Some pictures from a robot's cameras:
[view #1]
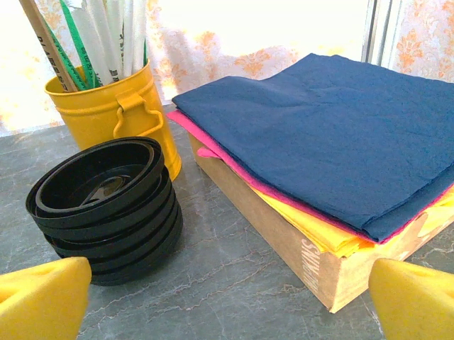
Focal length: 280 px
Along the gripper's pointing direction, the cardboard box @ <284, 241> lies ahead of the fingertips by 7 centimeters.
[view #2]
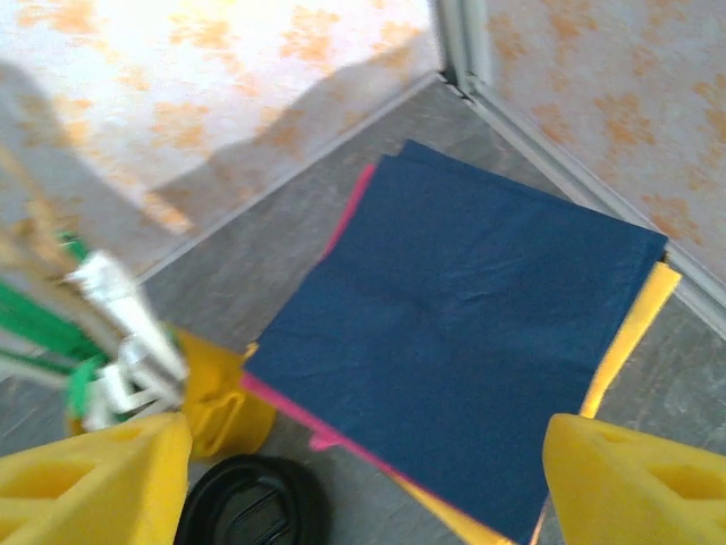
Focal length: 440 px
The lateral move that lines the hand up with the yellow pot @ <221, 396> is 10 centimeters to the left.
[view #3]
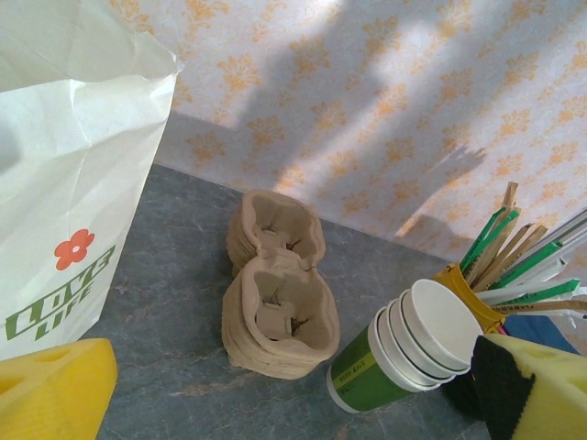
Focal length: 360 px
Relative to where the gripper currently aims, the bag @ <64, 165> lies 9 centimeters to the left and 3 centimeters up.
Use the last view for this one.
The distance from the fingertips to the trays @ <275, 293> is 30 centimeters.
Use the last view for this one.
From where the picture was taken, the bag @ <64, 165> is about 15 centimeters away.
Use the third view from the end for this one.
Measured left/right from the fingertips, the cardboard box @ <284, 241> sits 3 centimeters to the right.
